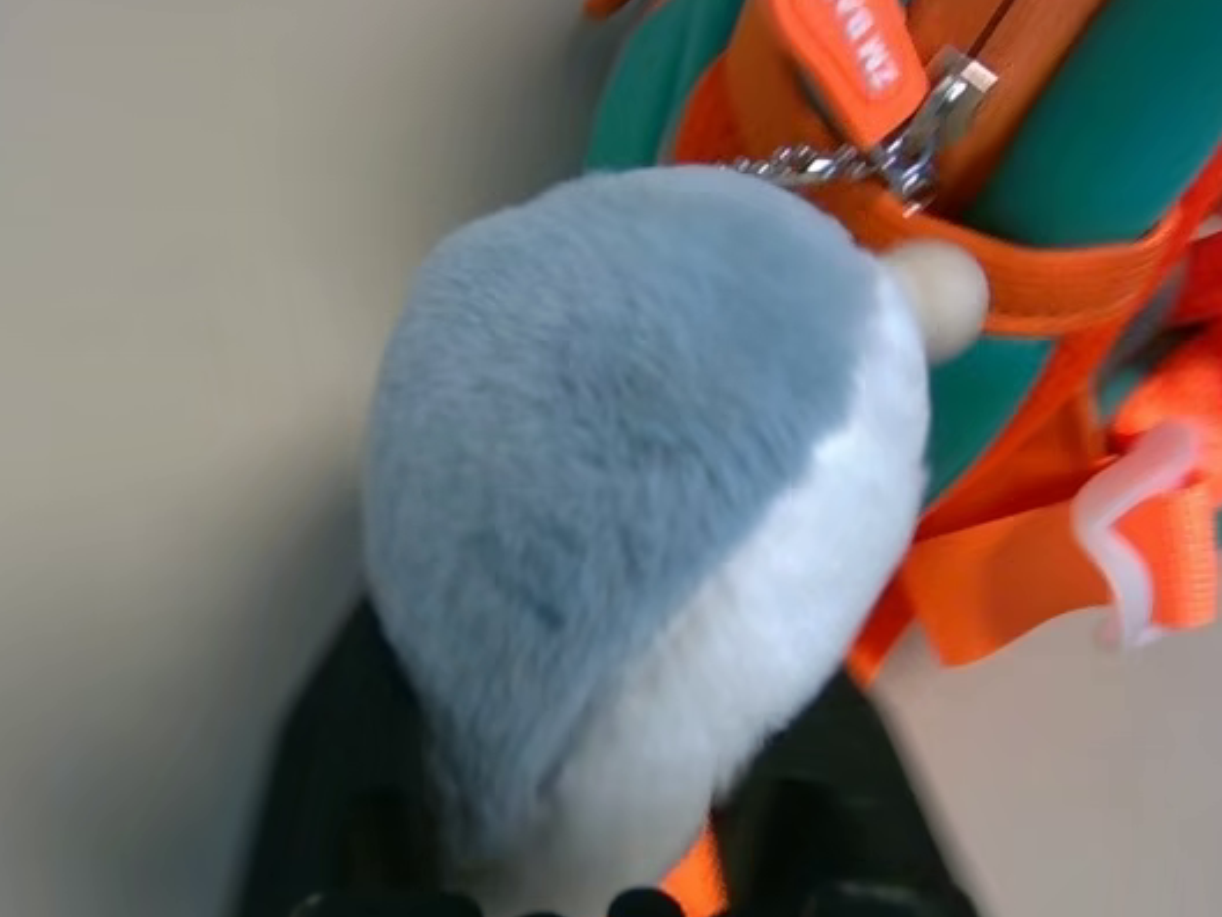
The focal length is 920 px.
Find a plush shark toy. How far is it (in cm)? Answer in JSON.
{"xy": [649, 501], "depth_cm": 8.4}
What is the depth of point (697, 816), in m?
0.088
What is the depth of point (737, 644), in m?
0.083
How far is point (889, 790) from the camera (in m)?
0.082
